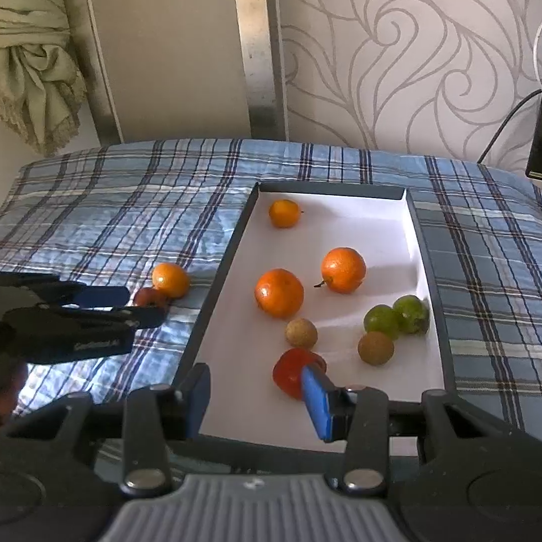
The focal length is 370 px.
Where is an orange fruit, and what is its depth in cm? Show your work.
Pixel: (279, 291)
Endpoints: (258, 279), (300, 307)
Span in pixels = √((300 − 258)² + (307 − 279)²) = 50 px
Actual span ≈ 4.0 cm
Distance from the camera = focal length × actual span ÷ span in pixels = 370 × 4.0 ÷ 50 = 29.6 cm
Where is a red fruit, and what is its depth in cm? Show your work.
Pixel: (287, 372)
Endpoints: (281, 389), (313, 352)
Span in pixels = √((313 − 281)² + (389 − 352)²) = 49 px
Actual span ≈ 3.3 cm
Distance from the camera = focal length × actual span ÷ span in pixels = 370 × 3.3 ÷ 49 = 24.9 cm
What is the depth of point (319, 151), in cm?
52.8
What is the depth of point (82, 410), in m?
0.072
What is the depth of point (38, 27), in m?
0.471
